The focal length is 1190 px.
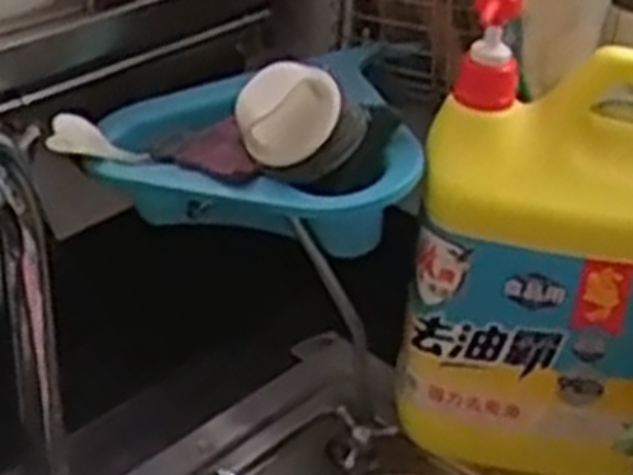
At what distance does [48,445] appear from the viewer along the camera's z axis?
58.7 cm

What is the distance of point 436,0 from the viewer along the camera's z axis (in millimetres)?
789

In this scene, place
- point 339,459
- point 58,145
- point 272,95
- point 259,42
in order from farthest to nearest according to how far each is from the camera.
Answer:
point 259,42 > point 339,459 > point 58,145 > point 272,95

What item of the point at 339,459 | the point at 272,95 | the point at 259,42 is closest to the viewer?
the point at 272,95

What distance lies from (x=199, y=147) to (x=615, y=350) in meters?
0.295

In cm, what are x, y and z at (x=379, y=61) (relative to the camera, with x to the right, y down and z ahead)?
(4.6, -13.0, 87.8)

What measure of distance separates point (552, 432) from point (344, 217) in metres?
0.201

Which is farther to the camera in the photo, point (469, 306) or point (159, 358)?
point (159, 358)

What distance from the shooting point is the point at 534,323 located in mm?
737

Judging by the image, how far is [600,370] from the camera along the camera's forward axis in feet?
2.464

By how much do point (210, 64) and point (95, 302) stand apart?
0.206 metres

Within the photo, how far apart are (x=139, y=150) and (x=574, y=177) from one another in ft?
0.937

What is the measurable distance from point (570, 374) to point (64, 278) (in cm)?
38.5

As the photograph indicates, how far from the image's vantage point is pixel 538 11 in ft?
2.557

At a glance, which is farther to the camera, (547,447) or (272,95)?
(547,447)

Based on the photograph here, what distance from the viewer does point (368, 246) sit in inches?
29.01

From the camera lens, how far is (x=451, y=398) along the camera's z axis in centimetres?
78.5

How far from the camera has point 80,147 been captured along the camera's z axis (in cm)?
76.8

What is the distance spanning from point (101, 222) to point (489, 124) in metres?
0.308

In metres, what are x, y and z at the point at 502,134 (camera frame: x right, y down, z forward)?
(0.114, -0.063, 0.721)

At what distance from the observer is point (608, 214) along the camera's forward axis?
0.721 metres

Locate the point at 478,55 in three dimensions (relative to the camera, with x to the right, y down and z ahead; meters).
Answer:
(0.098, -0.111, 0.716)
